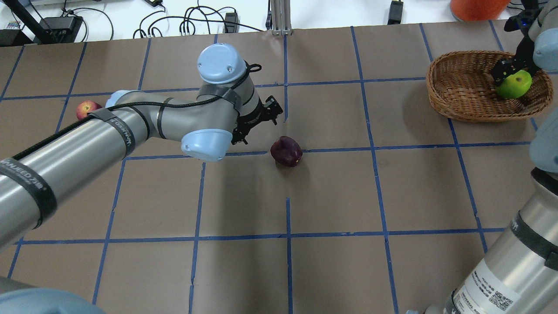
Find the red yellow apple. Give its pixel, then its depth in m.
(84, 107), 0.907 m
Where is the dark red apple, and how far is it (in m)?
(286, 152), 0.811 m
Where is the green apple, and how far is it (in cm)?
(515, 85), 82.5 cm
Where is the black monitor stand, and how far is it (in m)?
(56, 29), 1.227 m
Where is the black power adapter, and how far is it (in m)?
(396, 10), 1.158 m
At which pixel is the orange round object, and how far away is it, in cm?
(469, 10), 109.6 cm
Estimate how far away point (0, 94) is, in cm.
103.8
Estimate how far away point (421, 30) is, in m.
1.042
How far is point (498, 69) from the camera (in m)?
0.800
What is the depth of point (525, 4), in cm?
114.3
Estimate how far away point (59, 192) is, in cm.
35.3
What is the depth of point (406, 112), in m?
0.913
